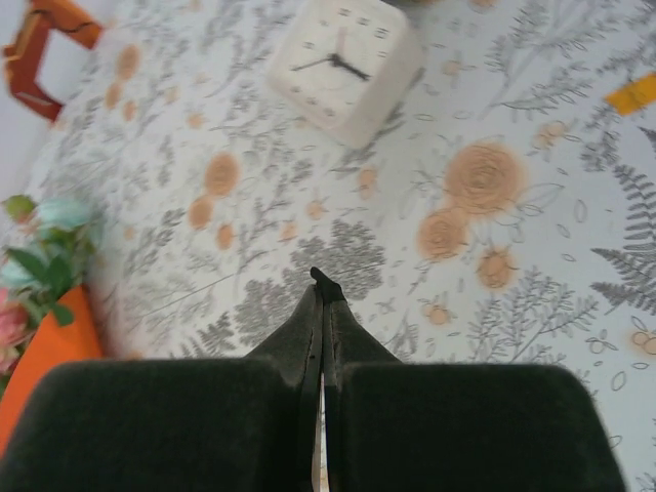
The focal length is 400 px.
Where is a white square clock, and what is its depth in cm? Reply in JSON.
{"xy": [350, 56], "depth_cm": 26.5}
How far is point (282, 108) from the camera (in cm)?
32.8
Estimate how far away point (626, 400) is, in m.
0.205
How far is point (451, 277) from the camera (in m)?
0.253
